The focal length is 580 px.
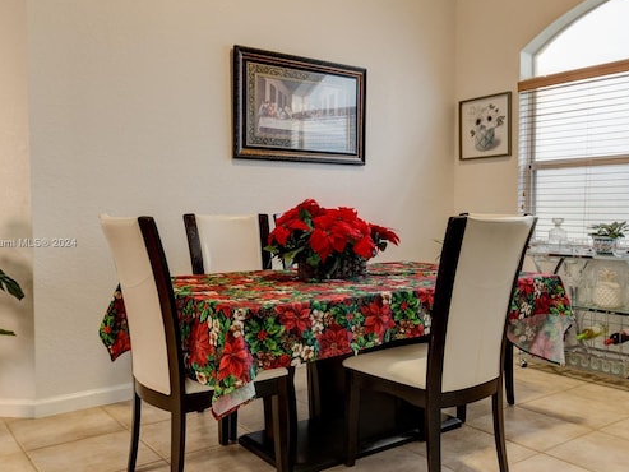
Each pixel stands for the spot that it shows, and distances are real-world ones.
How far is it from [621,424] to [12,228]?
3225 mm

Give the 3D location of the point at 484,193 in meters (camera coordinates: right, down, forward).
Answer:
(1.37, -0.34, 4.67)

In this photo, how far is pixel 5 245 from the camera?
3.02m

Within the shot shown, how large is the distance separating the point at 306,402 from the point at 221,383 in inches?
62.1

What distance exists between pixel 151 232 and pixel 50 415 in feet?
5.53

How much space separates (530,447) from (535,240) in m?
1.82

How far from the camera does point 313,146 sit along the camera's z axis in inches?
157

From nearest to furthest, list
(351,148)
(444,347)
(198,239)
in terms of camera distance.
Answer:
1. (444,347)
2. (198,239)
3. (351,148)

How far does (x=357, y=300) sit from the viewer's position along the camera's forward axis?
205 centimetres

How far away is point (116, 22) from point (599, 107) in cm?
314

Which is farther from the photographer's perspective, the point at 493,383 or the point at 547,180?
the point at 547,180

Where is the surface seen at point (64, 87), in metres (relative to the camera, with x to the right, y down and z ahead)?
(-1.31, -0.78, 3.07)

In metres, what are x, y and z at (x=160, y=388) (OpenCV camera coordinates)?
(-0.55, 0.54, 2.06)

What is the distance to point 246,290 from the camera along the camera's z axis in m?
2.22

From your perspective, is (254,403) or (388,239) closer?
(388,239)

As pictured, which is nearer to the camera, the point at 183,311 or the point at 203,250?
the point at 183,311

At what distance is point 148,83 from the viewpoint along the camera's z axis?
3.32 metres

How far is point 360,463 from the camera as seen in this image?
2.38 metres

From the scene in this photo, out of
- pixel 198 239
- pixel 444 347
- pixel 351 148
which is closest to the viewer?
pixel 444 347

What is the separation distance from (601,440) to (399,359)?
1.16 metres

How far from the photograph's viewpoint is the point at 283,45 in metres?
3.84

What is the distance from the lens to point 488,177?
464cm

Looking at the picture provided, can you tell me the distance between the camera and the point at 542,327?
2.73 meters
